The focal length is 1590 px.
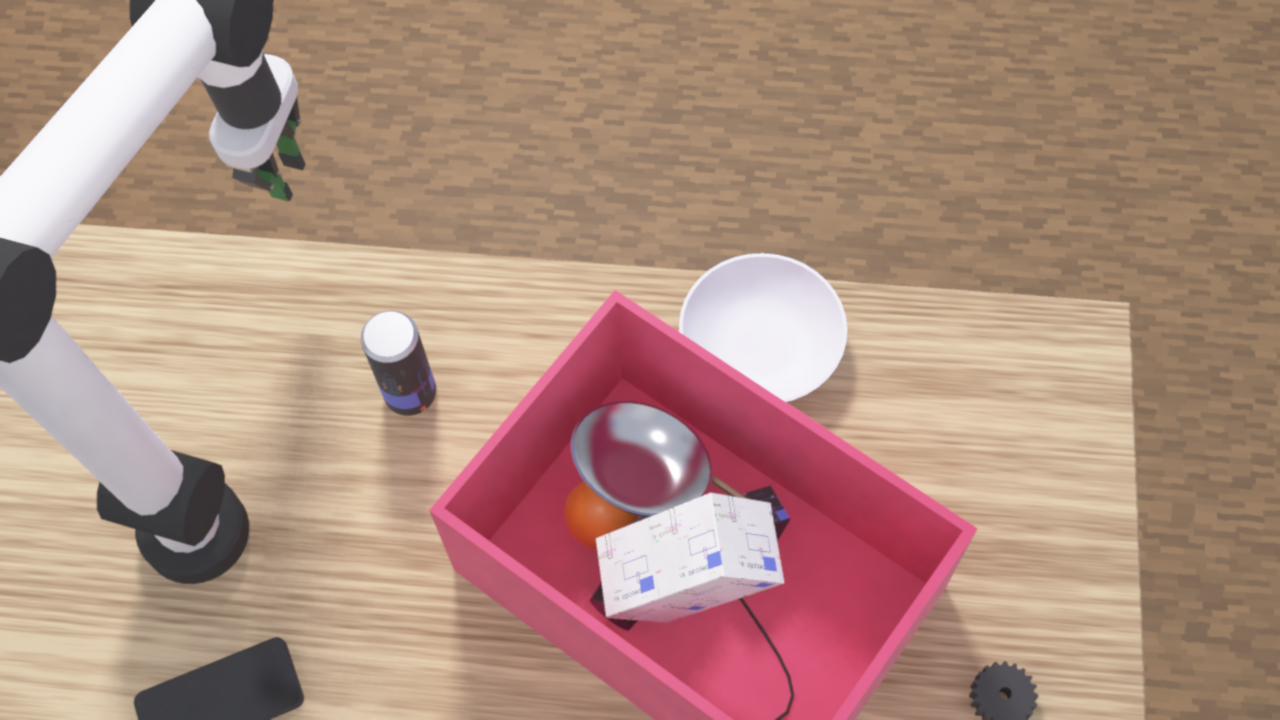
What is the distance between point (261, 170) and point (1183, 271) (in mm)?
1610

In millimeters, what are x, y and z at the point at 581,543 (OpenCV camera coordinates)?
(-54, 171, 1473)

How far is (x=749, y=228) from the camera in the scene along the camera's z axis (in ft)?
8.385

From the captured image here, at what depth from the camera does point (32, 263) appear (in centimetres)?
101.5

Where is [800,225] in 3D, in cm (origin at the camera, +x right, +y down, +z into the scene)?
(25.9, -21.7, 255.6)

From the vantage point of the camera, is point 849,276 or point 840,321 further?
point 849,276

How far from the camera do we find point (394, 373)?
1464mm

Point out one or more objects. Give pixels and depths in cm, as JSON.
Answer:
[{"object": "can", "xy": [399, 362], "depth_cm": 144.6}]

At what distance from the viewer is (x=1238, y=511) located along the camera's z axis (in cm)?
233.9

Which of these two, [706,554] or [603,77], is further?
[603,77]

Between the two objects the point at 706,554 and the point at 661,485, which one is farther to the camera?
the point at 661,485

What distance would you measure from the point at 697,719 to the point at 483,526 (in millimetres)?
286

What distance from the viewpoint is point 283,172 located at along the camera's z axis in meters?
2.616

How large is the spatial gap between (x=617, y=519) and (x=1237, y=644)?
1219 mm

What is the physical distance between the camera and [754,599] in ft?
4.829

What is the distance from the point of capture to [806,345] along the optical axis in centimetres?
157.8

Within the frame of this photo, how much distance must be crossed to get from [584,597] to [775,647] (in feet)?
0.598

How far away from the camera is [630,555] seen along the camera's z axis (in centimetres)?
130.8
